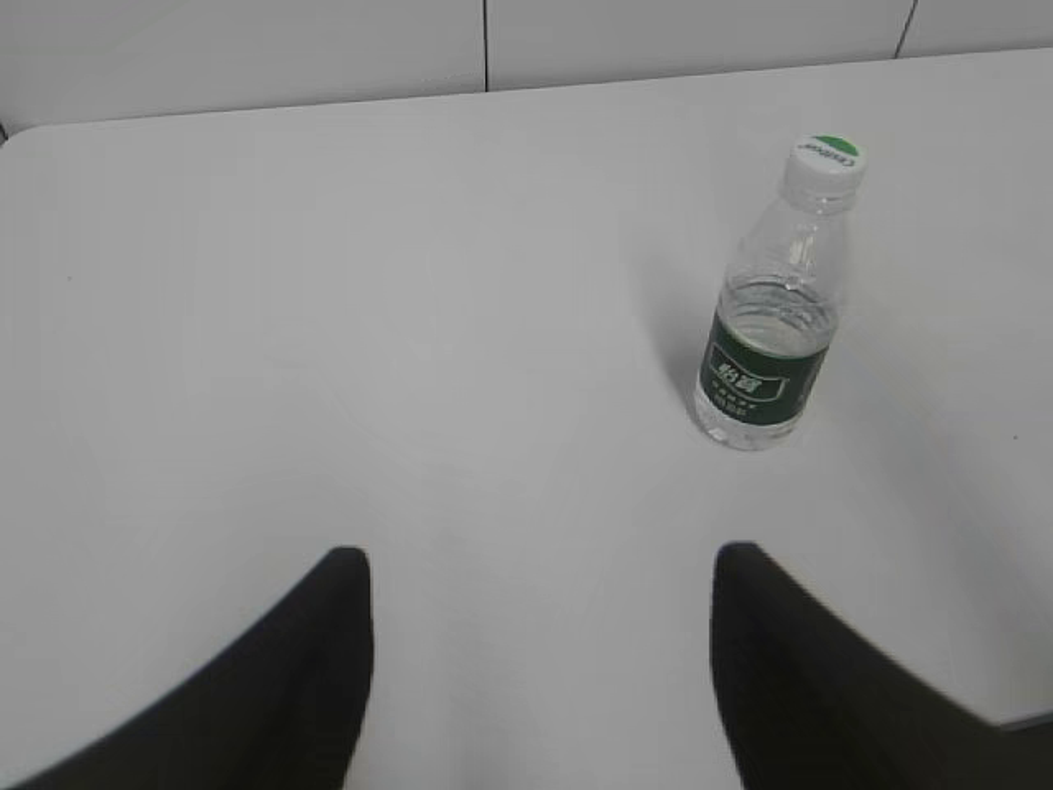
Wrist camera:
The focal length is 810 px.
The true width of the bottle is 54 millimetres.
